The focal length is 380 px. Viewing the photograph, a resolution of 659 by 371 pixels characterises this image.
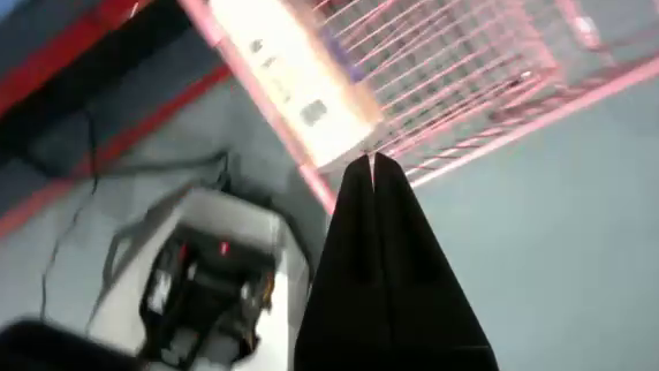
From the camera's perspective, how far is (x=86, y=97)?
3.570ft

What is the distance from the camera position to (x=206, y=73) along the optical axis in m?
1.049

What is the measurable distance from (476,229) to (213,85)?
0.870 metres

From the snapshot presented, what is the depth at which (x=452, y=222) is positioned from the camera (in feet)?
3.679

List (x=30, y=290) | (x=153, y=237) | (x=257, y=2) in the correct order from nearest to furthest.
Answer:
(x=257, y=2), (x=153, y=237), (x=30, y=290)

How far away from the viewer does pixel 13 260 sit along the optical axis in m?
1.235

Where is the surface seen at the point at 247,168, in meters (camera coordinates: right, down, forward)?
(-0.239, -0.048, 1.120)

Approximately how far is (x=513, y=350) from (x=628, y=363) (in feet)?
1.157

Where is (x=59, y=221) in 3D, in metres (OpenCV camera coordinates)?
(-0.837, 0.113, 1.197)

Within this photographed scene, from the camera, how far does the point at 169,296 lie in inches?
39.53

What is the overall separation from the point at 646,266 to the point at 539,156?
0.466 metres

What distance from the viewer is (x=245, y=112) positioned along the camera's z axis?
43.00 inches

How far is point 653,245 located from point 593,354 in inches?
14.88

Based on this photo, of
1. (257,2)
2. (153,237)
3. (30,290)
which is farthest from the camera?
(30,290)

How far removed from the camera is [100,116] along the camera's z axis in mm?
1100

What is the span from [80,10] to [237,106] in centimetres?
48.4

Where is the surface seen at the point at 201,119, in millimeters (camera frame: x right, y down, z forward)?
(-369, -191, 1104)

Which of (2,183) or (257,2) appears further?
(2,183)

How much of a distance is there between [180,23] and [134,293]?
2.346 ft

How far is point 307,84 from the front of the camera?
35.0cm

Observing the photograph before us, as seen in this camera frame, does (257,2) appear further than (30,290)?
No

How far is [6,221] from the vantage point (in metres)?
1.209

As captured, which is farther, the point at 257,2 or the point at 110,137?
the point at 110,137
